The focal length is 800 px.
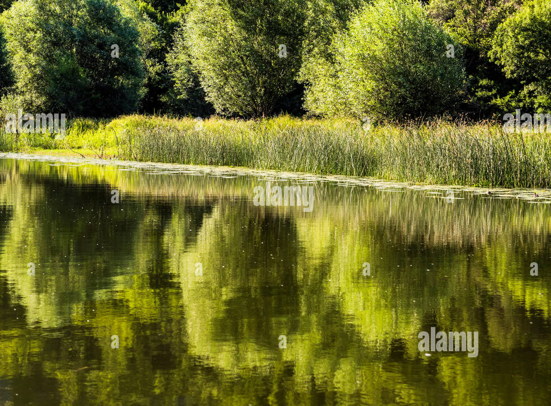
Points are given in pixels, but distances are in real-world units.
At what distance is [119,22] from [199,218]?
146 ft

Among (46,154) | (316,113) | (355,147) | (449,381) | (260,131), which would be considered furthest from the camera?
(316,113)

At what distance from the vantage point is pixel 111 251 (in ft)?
38.0

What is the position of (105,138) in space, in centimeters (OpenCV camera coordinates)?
(-837, -317, 3971)

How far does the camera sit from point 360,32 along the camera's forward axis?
42.4 metres

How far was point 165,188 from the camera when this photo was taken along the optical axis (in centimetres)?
2225

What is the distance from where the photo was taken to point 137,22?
241 ft

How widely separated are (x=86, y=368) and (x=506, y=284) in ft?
18.0

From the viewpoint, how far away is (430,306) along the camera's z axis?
832cm

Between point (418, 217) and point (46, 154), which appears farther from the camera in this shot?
point (46, 154)

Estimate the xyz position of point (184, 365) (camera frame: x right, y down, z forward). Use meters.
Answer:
(-0.69, 1.24, 6.12)

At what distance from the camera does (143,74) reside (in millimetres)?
58972

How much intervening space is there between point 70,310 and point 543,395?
458 centimetres

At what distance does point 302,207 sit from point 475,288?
863 centimetres

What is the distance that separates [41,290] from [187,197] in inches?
438

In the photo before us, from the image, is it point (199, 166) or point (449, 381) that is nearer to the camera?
point (449, 381)

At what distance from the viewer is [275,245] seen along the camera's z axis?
12.2 metres

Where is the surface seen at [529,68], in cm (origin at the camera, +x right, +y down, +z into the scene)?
(1817, -961, 5758)

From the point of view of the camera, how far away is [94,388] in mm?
5541

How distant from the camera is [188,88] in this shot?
69404mm

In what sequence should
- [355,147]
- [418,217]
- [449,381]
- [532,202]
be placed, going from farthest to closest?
[355,147] > [532,202] > [418,217] > [449,381]

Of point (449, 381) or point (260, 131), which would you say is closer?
point (449, 381)

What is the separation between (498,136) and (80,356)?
18.9m
